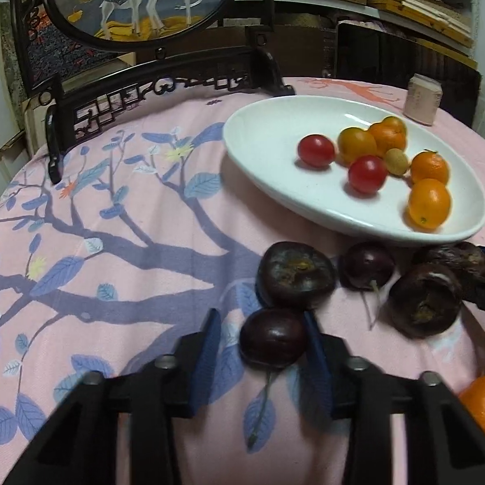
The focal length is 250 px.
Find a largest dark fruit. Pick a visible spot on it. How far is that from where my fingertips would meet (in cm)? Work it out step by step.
Where the fingertips would meet: pixel (260, 316), depth ~ 13.1 cm
Largest dark fruit: pixel (296, 276), depth ~ 12.2 cm
Forward = object depth - fingertip depth = 12.2 - 13.1 = -0.9 cm
Right of the fingertips ~ 1.8 cm
Down from the fingertips ~ -2.2 cm
Total distance = sqrt(forward**2 + right**2 + down**2) = sqrt((-0.9)**2 + 1.8**2 + (-2.2)**2) = 3.0 cm
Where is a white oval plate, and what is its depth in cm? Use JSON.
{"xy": [264, 133], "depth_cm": 23.6}
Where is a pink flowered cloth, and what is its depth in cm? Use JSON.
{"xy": [88, 272], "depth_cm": 14.6}
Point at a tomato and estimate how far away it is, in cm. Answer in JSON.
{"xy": [316, 150], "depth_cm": 18.7}
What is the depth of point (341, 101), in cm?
27.9
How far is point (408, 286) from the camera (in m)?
0.109
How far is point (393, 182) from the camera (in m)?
0.204
